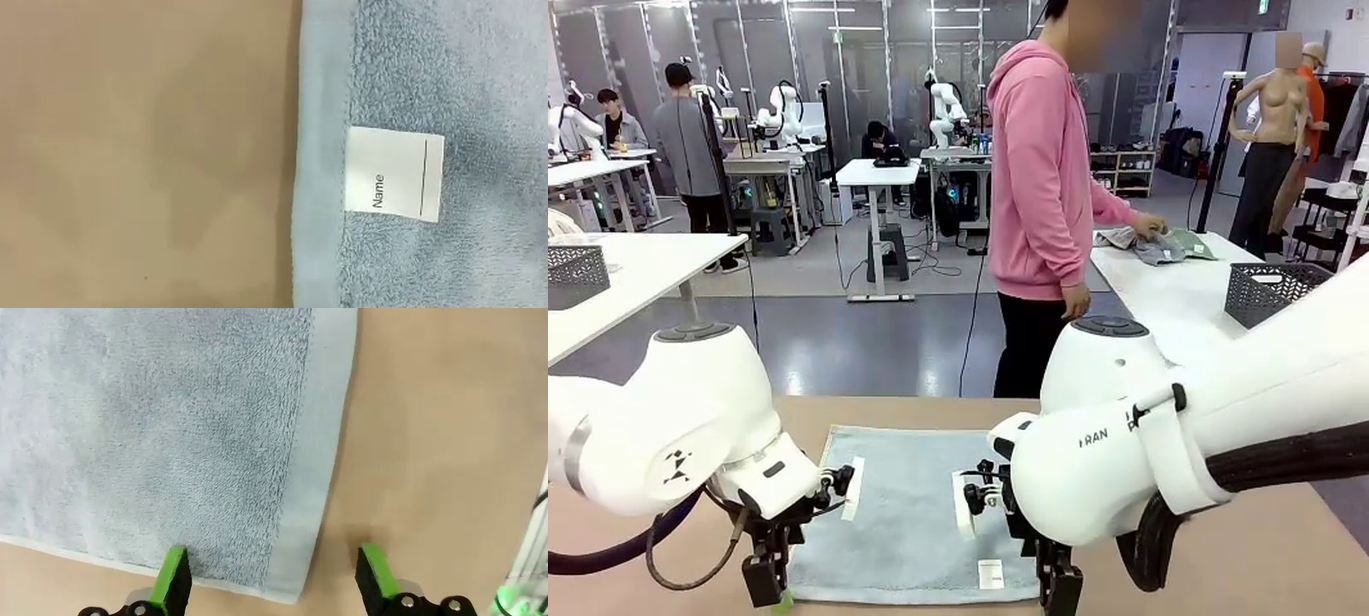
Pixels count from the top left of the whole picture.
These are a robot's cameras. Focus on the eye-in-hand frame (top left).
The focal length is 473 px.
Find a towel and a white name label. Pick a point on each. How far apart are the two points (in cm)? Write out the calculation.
Towel: at (503, 59), depth ≈ 15.5 cm
White name label: at (397, 175), depth ≈ 16.5 cm
Offset across the image ≈ 5.9 cm
Depth offset = 16.5 − 15.5 = 1.0 cm
Distance = √(offset across the image² + depth offset²) = √(5.9² + 1.0²) = 6.0 cm
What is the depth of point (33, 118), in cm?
15.7
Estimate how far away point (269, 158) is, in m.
0.163
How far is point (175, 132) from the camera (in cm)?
16.0
